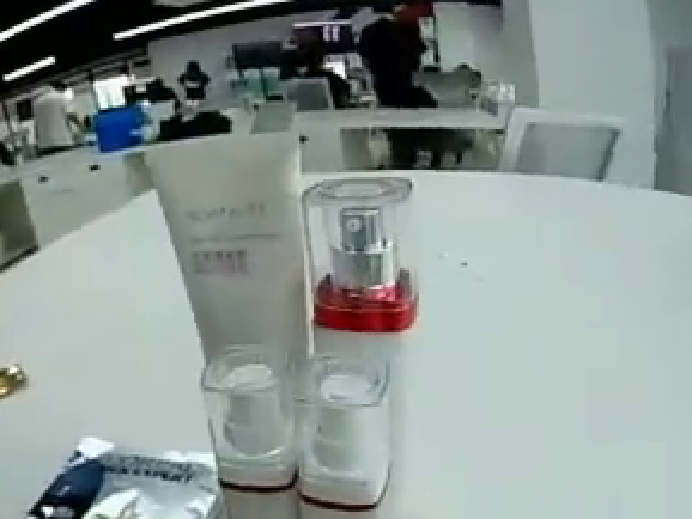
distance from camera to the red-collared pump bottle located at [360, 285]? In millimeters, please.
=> The estimated depth of the red-collared pump bottle located at [360, 285] from the camera is 183 millimeters.
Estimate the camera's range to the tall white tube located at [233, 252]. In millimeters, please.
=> Looking through the camera, the tall white tube located at [233, 252] is about 194 millimeters away.
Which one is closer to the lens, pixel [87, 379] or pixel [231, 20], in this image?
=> Comparing pixel [87, 379] and pixel [231, 20], the smaller distance from the camera belongs to pixel [87, 379].
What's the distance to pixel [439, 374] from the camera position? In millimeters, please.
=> The estimated depth of pixel [439, 374] from the camera is 365 millimeters.
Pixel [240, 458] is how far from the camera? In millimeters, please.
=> Pixel [240, 458] sits 153 millimeters from the camera.
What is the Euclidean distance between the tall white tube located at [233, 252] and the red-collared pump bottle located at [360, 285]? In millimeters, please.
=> The 3D distance between the tall white tube located at [233, 252] and the red-collared pump bottle located at [360, 285] comes to 51 millimeters.
